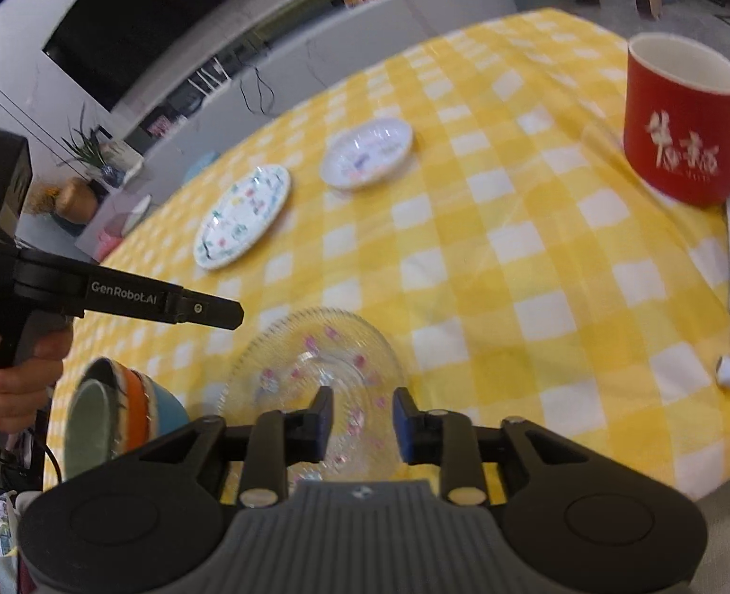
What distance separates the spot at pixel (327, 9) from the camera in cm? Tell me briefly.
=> 131.5 cm from the camera.
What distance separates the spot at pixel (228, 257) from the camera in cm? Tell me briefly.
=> 34.6 cm from the camera.
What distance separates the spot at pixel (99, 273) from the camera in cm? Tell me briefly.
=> 12.0 cm from the camera.
